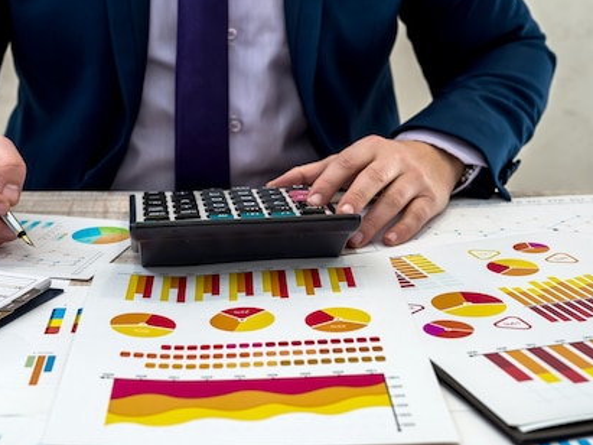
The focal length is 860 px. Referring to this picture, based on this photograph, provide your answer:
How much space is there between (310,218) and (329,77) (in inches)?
14.5

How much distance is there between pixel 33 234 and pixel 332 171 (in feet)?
0.85

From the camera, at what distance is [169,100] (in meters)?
0.91

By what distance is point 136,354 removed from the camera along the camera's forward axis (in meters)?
0.50

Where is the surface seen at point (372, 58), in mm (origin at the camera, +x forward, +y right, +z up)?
(1000, 88, 189)

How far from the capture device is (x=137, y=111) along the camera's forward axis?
2.99 ft

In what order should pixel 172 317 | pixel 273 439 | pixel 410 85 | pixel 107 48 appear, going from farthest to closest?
pixel 410 85, pixel 107 48, pixel 172 317, pixel 273 439

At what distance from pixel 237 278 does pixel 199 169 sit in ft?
1.04

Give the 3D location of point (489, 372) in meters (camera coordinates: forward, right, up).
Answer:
(0.48, 0.11, -0.08)

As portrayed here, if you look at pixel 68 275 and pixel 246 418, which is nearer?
pixel 246 418

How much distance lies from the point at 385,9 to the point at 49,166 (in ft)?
1.38

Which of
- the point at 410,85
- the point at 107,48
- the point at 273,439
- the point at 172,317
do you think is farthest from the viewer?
the point at 410,85

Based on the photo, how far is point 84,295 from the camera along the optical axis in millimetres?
586

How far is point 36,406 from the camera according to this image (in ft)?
1.47

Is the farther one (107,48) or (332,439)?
(107,48)

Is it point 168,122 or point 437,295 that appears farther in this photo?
point 168,122

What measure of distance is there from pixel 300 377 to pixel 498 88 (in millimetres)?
539

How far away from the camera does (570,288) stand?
23.8 inches

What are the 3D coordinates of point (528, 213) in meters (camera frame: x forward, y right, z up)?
(0.79, 0.21, 0.01)

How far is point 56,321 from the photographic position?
0.54 m

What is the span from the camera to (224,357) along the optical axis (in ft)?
1.63

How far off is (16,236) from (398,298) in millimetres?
305

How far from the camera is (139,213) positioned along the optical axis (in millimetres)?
629
